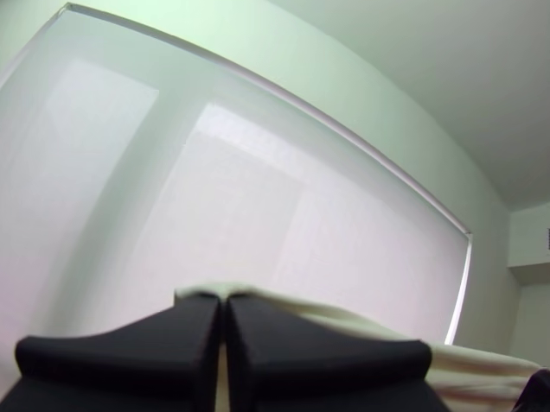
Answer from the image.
What is the true 3D distance from the point at [314, 145] to the point at [176, 77]?
Options: 97.8 cm | 47.0 cm | 22.6 cm | 10.8 cm
47.0 cm
What is the true 3D distance from the point at [35, 63] to the point at [268, 62]?
Options: 77.7 cm | 116.8 cm
77.7 cm
What is the true 3D distance from the point at [98, 69] to the point at [109, 307]?
Options: 67.7 cm | 106.1 cm
67.7 cm
Say whether the point at [176, 77] sits closer to the lens than the point at [109, 307] does.
Options: No | Yes
No
Compute the depth difference, the point at [327, 77] minus the point at [98, 69].
Options: 8.7 cm | 67.0 cm | 34.0 cm | 17.2 cm
34.0 cm
Is the point at [268, 62] nearer to the camera than the point at [35, 63], or the other way round?
Options: the point at [268, 62] | the point at [35, 63]
the point at [35, 63]
How much distance separates the camera from the point at [314, 145]?
Options: 64.6 cm | 92.4 cm
92.4 cm
